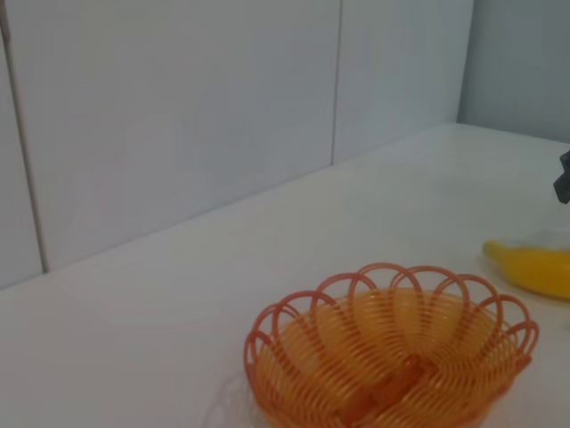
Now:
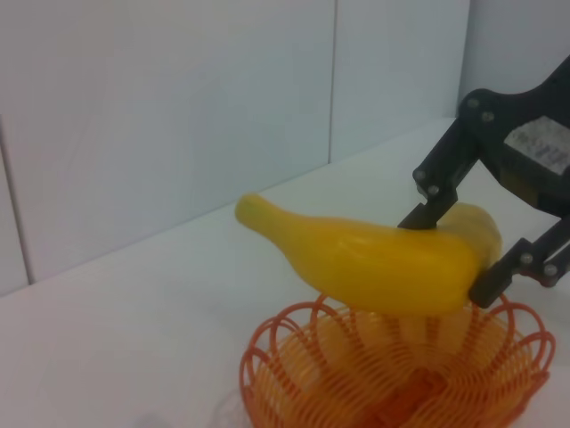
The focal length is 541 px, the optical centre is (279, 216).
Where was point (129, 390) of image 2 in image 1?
[139, 371]
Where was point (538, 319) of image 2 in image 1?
[524, 310]
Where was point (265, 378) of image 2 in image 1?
[267, 359]
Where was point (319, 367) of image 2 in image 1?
[317, 352]
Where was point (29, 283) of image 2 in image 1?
[44, 271]
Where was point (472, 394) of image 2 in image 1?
[461, 379]
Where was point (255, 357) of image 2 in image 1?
[258, 339]
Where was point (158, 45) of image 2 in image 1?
[170, 48]
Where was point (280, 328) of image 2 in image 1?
[281, 314]
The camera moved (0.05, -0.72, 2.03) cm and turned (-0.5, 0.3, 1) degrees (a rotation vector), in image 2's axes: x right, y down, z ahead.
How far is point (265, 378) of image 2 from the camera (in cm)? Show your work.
In image 1: (267, 359)
Lens distortion: small
Corrected for the turn = (267, 359) rotated by (0.5, -0.3, -1) degrees = (267, 354)
Disparity in y = 354 - 378 = -24 px
Pixels from centre = 354 - 216 = 138 px
Depth = (focal length · move down - pixels from centre · move ahead) / disparity = (541 · (-0.72) - 138 · 2.03) / (-24) = (-389.52 - 280.14) / (-24) = -669.66 / (-24) = 27.9 cm
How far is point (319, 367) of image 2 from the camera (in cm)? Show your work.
In image 1: (317, 352)
Lens distortion: small
Corrected for the turn = (317, 352) rotated by (0.5, -0.3, -1) degrees = (316, 346)
Disparity in y = 346 - 367 = -21 px
Pixels from centre = 346 - 216 = 130 px
Depth = (focal length · move down - pixels from centre · move ahead) / disparity = (541 · (-0.72) - 130 · 2.03) / (-21) = (-389.52 - 263.9) / (-21) = -653.42 / (-21) = 31.1 cm
